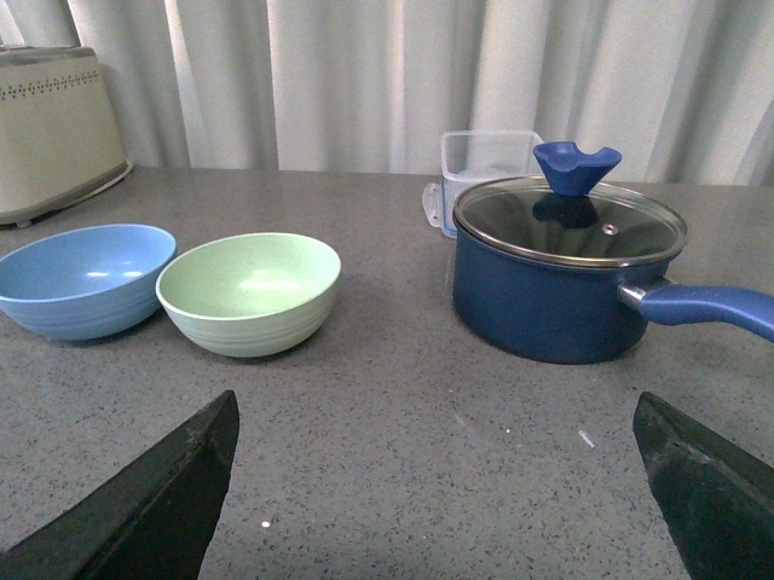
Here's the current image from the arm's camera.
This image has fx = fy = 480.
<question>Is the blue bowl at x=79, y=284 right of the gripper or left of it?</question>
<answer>left</answer>
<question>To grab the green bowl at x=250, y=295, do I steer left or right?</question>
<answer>left</answer>
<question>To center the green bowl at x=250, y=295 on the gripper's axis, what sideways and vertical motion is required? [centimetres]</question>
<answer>13 left; 14 down</answer>
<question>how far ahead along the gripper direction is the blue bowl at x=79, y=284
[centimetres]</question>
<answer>30</answer>
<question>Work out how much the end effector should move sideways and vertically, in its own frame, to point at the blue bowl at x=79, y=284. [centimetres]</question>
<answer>29 left; 14 down</answer>
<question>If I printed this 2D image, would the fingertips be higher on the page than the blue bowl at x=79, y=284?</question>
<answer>no</answer>
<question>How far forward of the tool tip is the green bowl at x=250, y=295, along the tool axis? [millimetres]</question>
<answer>290</answer>
